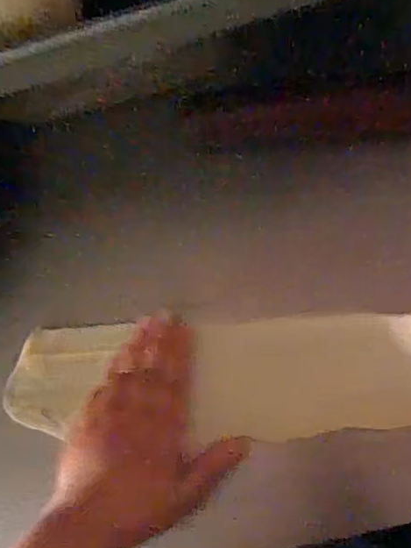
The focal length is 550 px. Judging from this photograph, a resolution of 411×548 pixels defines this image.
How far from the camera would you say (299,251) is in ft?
1.37

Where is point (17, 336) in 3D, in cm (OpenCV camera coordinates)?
(-14.8, 5.1, 44.2)

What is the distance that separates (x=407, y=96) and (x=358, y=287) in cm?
14.0

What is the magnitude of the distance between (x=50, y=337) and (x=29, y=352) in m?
0.02

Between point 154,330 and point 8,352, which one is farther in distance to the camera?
point 8,352

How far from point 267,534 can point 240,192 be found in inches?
9.59

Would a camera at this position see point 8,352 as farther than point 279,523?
Yes

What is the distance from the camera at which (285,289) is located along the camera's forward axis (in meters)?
0.42

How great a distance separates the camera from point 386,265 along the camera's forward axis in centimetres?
42.7

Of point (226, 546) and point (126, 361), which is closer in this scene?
point (226, 546)

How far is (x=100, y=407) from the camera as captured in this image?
386 mm

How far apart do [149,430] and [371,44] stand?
1.005 ft

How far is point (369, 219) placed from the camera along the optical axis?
424mm

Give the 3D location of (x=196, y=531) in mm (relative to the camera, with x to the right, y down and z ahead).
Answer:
(-6, 174, 353)

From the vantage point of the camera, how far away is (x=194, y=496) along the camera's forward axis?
1.194ft

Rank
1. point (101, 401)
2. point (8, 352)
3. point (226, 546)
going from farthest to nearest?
point (8, 352), point (101, 401), point (226, 546)

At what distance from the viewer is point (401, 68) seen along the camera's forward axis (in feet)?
1.32

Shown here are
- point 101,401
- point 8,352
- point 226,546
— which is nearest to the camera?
point 226,546

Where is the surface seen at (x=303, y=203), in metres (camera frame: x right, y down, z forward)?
(0.074, -0.051, 0.419)

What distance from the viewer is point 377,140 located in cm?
41.8

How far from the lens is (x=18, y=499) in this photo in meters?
0.43

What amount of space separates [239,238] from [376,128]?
12.8cm

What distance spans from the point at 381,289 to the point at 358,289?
0.02 metres
